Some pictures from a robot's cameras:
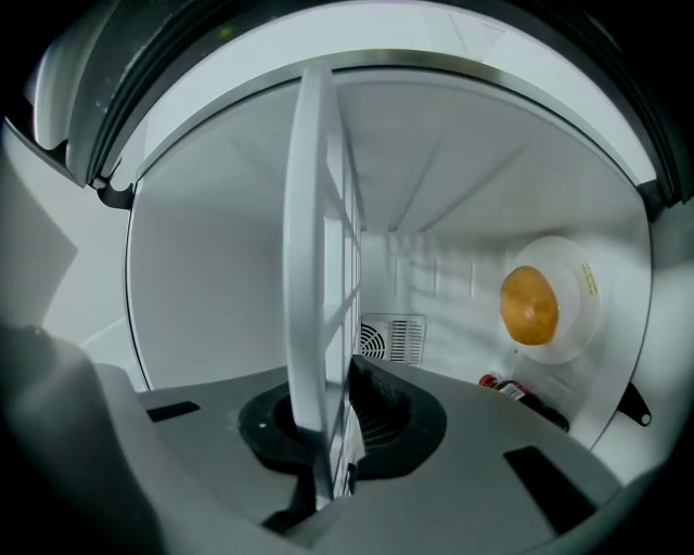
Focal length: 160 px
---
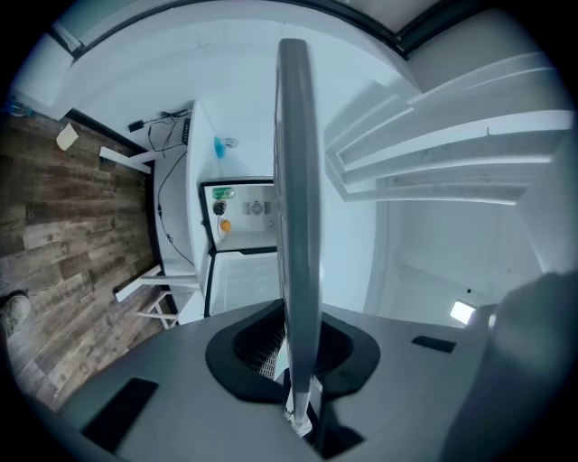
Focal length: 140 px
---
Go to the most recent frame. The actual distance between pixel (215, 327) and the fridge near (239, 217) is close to 89.4 centimetres.
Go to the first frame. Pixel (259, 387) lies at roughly 4.7 centimetres from the camera.
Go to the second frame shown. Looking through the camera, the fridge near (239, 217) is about 88.0 centimetres away.
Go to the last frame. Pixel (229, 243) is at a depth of 80.1 centimetres.
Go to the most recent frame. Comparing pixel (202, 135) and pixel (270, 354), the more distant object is pixel (202, 135).
